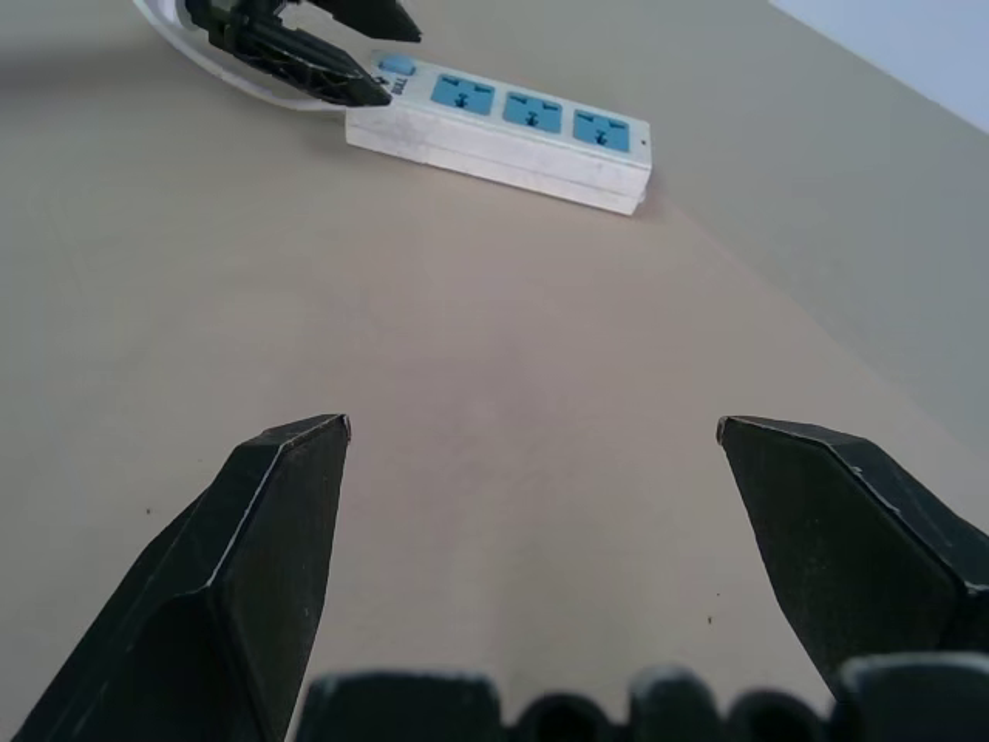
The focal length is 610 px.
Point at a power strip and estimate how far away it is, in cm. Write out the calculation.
Pixel: (452, 119)
Opposite edges: (392, 103), (650, 173)
Apparent size = √((650 - 392)² + (173 - 103)²) = 267 px
True size ≈ 15.2 cm
Depth = focal length × true size / apparent size = 610 × 15.2 / 267 = 34.7 cm
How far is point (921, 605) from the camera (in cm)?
6.1
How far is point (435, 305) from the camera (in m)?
0.304
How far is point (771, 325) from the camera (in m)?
0.359
